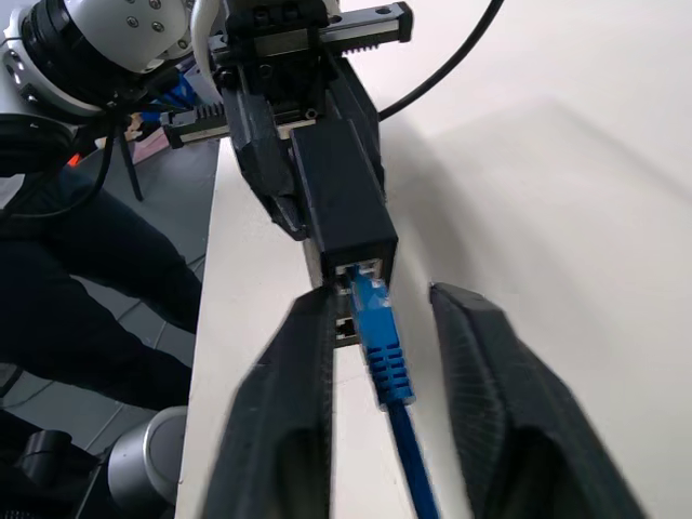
Input: For this image, is pixel (282,343) less than 130 mm away from the camera?
Options: No | Yes
Output: Yes
Input: distance camera pixel (238,313)
Options: 491 mm | 274 mm
Output: 274 mm
Input: How far is pixel (361,27) from where the picture was taken?
Options: 151 mm | 91 mm
Output: 151 mm
Input: Is pixel (196,406) further away from the camera than pixel (373,319)?
Options: No | Yes
Output: Yes
Input: Not the pixel distance, the real one: how far is pixel (255,89) from pixel (282,343)?
Options: 95 mm | 45 mm
Output: 95 mm
